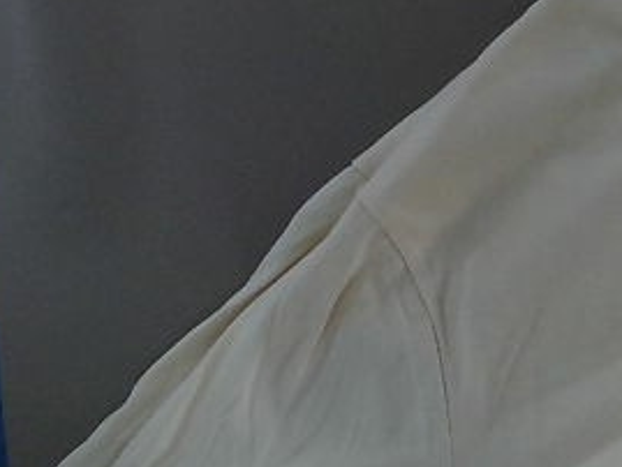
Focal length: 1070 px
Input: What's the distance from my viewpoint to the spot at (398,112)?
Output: 15.6 inches
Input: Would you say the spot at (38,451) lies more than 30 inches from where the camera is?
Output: no
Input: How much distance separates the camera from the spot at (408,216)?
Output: 15.3 inches
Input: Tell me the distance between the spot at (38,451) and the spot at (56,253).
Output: 3.3 inches
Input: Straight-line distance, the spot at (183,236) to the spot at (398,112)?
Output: 4.0 inches
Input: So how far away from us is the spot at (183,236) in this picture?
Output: 17.0 inches
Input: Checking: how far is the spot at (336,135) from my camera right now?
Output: 16.0 inches
